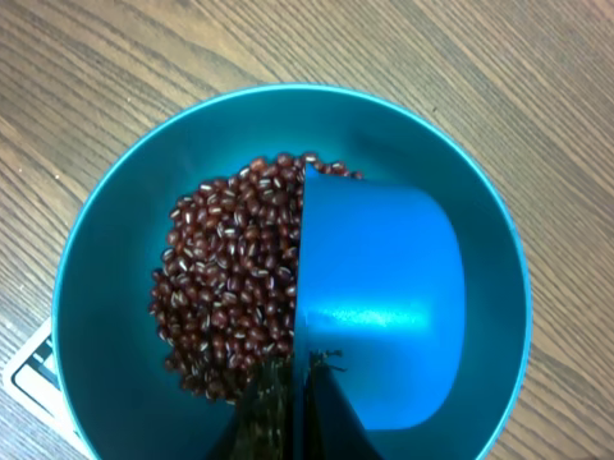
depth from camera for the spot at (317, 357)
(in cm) 8.9 centimetres
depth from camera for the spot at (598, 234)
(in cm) 26.8 centimetres
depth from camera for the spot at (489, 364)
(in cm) 16.1 centimetres
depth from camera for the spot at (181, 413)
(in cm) 18.4 centimetres
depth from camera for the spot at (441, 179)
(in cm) 15.7 centimetres
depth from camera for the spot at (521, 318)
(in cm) 15.3 centimetres
